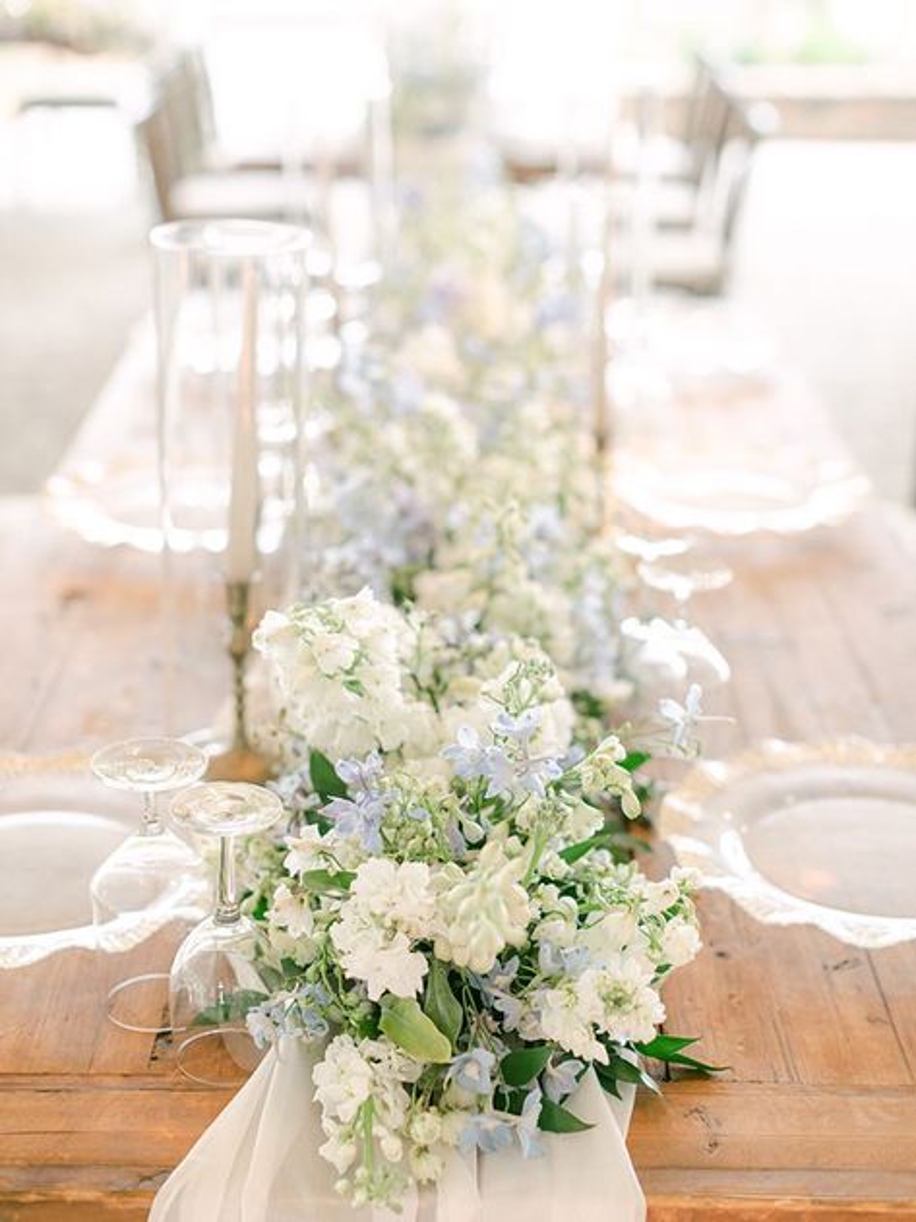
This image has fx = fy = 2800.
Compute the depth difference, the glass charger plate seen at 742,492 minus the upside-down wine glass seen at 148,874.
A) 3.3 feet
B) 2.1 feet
A
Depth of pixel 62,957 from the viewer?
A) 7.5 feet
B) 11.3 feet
A
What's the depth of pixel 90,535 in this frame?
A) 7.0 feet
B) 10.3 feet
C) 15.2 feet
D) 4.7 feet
B
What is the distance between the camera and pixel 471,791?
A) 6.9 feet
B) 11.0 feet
A
